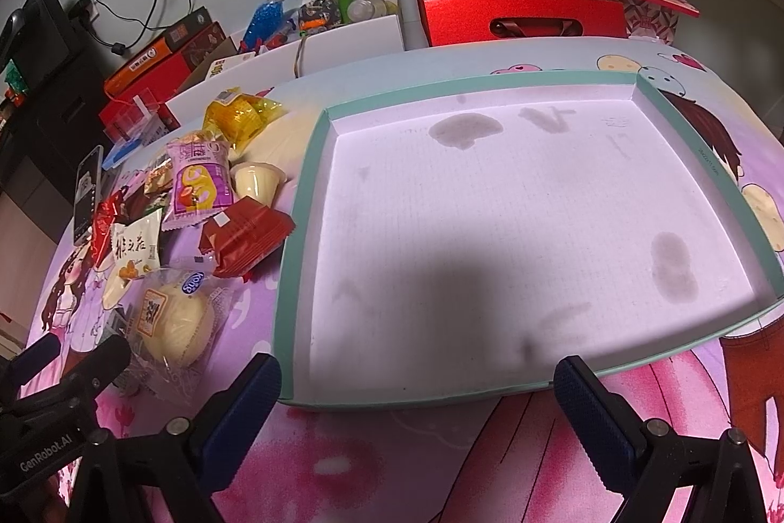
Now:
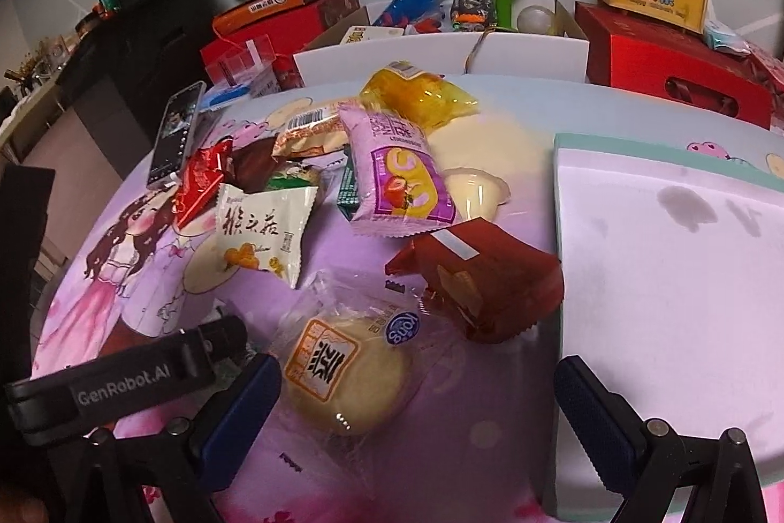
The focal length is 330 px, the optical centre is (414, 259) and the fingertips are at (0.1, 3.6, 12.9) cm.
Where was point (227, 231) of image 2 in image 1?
[118, 256]
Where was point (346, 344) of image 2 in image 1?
[160, 298]
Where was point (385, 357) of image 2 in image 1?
[184, 303]
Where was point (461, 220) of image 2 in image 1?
[234, 202]
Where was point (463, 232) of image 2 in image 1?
[230, 209]
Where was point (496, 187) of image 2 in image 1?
[268, 170]
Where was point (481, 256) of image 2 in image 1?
[230, 221]
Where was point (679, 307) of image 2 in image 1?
[435, 221]
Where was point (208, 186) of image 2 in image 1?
[108, 229]
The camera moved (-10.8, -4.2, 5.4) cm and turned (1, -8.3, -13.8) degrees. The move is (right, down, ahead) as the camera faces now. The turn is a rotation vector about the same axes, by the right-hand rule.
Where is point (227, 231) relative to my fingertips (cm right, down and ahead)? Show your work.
Same point in image 1: (118, 256)
Lens distortion: too large to triangulate
Depth by eye ≈ 20.4 cm
Right of the camera ≈ -13.1 cm
Down from the camera ≈ -2.0 cm
From the fingertips = (right, down, depth) - fingertips = (-13.1, -2.0, 20.4) - (0.1, 3.6, 12.9) = (-13.2, -5.6, 7.5) cm
Between the fingers? no
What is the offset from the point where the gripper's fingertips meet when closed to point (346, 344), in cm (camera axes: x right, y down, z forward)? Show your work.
Same point in image 1: (160, 298)
Lens distortion: too large to triangulate
Depth by eye ≈ 12.8 cm
Right of the camera = (x - centre x) · depth / focal length = (346 - 414) · 12.8 / 330 = -2.6 cm
Down from the camera = (y - centre y) · depth / focal length = (344 - 259) · 12.8 / 330 = 3.3 cm
From the fingertips = (right, down, depth) - fingertips = (-2.6, 3.3, 12.8) - (0.1, 3.6, 12.9) = (-2.7, -0.3, -0.1) cm
Between the fingers? maybe
